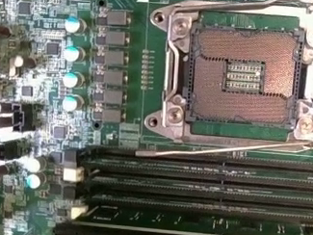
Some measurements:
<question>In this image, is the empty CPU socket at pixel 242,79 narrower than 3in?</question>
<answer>Yep</answer>
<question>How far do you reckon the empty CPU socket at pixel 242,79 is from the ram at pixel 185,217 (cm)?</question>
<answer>8.0cm</answer>
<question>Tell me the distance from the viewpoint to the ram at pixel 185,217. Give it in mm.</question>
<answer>204mm</answer>
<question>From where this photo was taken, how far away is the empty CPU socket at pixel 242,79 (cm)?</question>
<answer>20.1cm</answer>
